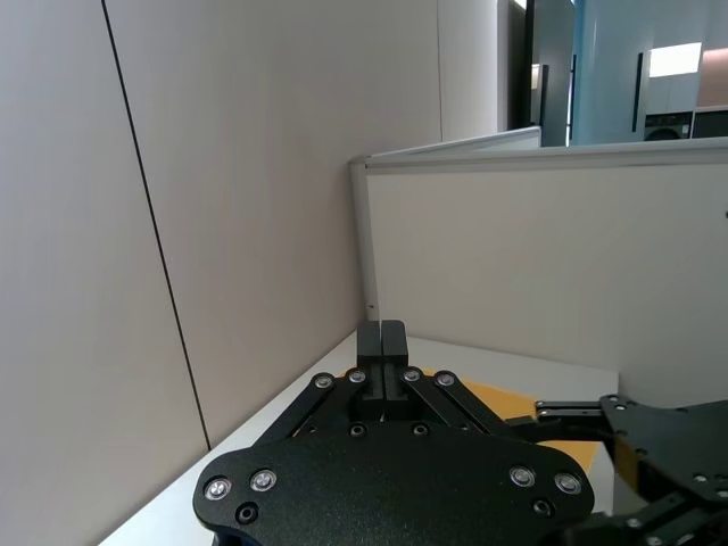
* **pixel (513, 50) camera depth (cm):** 193.0
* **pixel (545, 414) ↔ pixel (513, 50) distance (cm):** 204.8
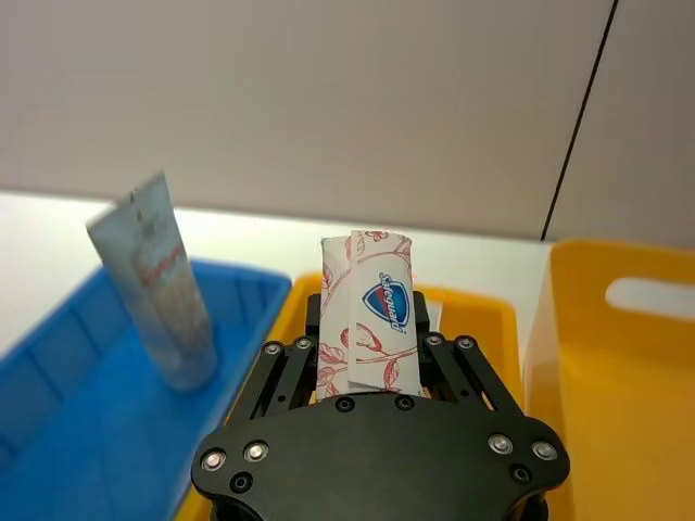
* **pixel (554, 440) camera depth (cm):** 10.8
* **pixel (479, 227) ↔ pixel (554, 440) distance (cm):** 43.8
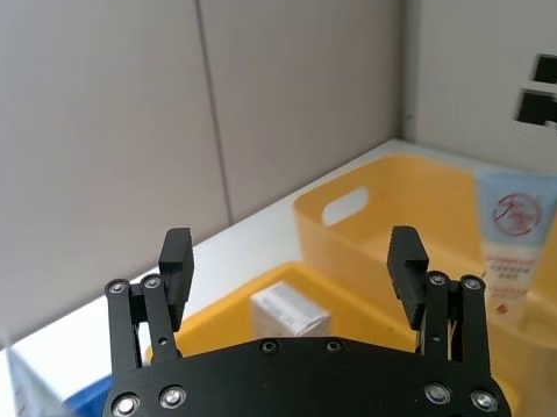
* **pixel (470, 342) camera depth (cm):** 14.2
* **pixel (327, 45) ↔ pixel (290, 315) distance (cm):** 49.3
